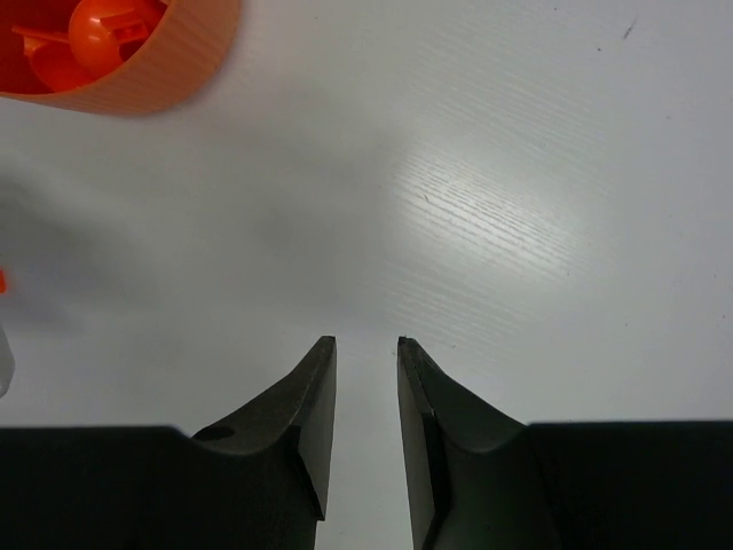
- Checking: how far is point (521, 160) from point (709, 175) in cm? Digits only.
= 11.9
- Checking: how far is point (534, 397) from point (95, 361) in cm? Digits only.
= 31.2
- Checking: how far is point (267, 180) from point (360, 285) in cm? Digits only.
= 9.0
